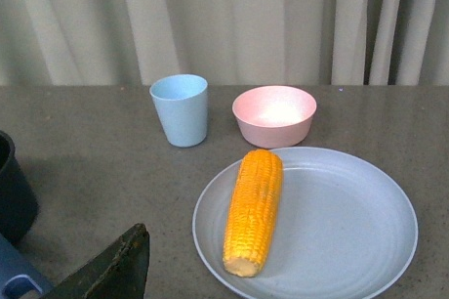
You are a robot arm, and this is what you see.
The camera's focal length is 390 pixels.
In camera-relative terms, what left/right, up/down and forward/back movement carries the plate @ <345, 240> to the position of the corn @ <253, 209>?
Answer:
Left: 9.3 cm; up: 3.5 cm; back: 2.0 cm.
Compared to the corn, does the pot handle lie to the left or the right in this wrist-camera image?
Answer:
Left.
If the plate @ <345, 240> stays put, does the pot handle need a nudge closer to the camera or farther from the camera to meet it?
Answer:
Farther.
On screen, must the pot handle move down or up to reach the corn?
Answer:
Up.
